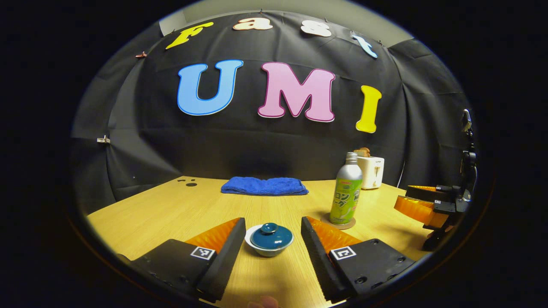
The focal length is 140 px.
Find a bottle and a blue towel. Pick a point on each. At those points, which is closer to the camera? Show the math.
Bottle: pixel (349, 176), depth: about 26.3 cm
Blue towel: pixel (278, 186), depth: about 57.4 cm
Compare the depths: 26.3 < 57.4
Closer: bottle
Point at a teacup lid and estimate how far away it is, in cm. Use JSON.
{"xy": [272, 236], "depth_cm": 17.9}
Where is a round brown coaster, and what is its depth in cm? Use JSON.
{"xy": [326, 216], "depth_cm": 33.2}
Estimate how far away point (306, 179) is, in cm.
72.8
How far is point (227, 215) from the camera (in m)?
0.323
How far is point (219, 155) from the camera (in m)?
0.643
